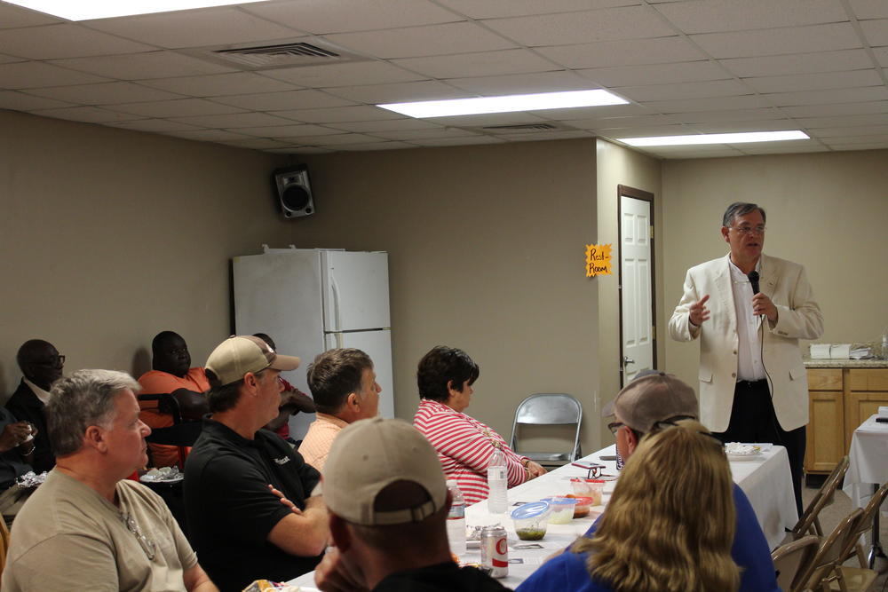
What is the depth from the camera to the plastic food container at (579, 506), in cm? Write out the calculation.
Edge pixels: (566, 497), (591, 497)
Actual span parallel to the image plane ~ 8.8 cm
Apparent span = 591 - 566 = 25 px
Focal length ~ 970 px
Depth = focal length * actual span / apparent span = 970 * 8.8 / 25 = 341.4 cm
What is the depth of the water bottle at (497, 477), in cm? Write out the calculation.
Edge pixels: (497, 448), (497, 515)
Actual span parallel to the image plane ~ 23.7 cm
Apparent span = 515 - 448 = 67 px
Depth = focal length * actual span / apparent span = 970 * 23.7 / 67 = 343.1 cm
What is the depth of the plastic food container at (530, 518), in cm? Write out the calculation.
Edge pixels: (531, 502), (531, 541)
Actual span parallel to the image plane ~ 12.8 cm
Apparent span = 541 - 502 = 39 px
Depth = focal length * actual span / apparent span = 970 * 12.8 / 39 = 318.4 cm
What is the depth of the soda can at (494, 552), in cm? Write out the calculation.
Edge pixels: (496, 525), (497, 579)
Actual span parallel to the image plane ~ 15.5 cm
Apparent span = sqrt((497 - 496)**2 + (579 - 525)**2) = 54 px
Depth = focal length * actual span / apparent span = 970 * 15.5 / 54 = 278.4 cm
